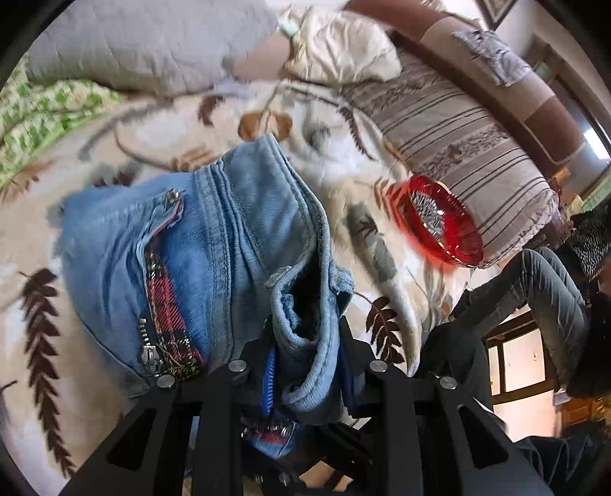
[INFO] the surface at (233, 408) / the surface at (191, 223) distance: 12.0 centimeters
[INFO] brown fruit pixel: not in view
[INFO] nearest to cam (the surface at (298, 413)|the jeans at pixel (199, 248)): the surface at (298, 413)
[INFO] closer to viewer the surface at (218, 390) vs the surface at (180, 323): the surface at (218, 390)
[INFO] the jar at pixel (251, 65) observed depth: not in frame
